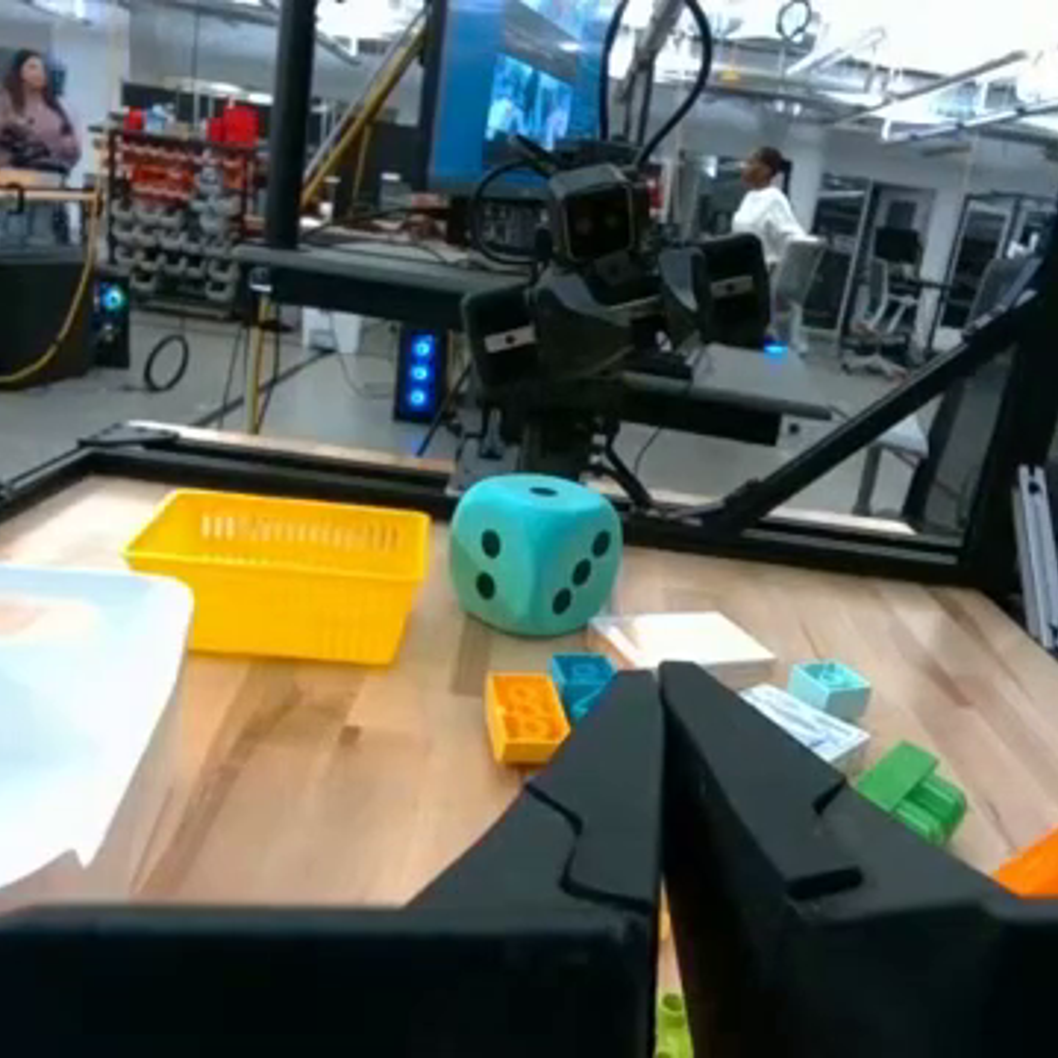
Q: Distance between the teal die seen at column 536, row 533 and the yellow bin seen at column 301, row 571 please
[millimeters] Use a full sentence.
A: The actual distance between the teal die seen at column 536, row 533 and the yellow bin seen at column 301, row 571 is close to 138 millimeters.
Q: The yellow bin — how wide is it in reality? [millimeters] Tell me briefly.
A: The yellow bin is approximately 143 millimeters in width.
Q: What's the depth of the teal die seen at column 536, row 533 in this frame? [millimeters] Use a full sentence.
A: The estimated depth of the teal die seen at column 536, row 533 from the camera is 550 millimeters.
